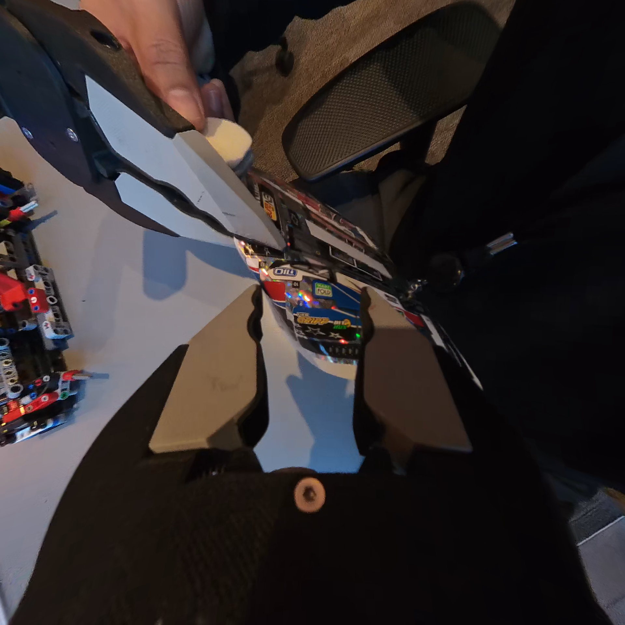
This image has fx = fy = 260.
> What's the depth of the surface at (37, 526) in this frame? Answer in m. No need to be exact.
0.23 m
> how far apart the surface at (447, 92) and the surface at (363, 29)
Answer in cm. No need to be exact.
111 cm
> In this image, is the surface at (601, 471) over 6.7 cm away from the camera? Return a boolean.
True
